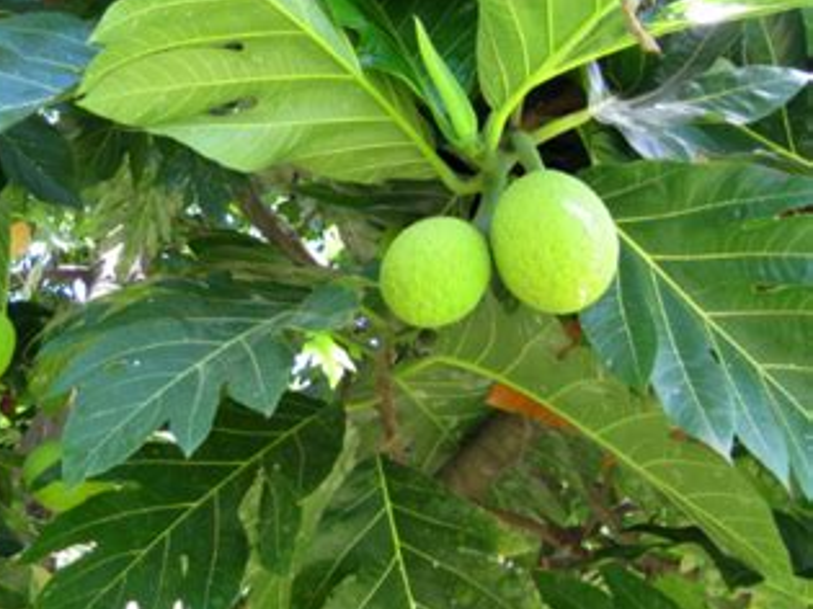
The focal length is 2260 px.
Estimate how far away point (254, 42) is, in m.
1.62
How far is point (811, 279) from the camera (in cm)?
162.7
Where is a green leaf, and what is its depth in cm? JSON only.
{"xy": [615, 424], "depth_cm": 184.1}
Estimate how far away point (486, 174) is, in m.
1.67
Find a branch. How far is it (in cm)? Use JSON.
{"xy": [489, 455], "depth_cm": 206.7}
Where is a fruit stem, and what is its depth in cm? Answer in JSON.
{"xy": [494, 189], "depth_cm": 165.3}
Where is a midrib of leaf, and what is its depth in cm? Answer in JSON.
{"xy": [579, 427], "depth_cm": 185.3}
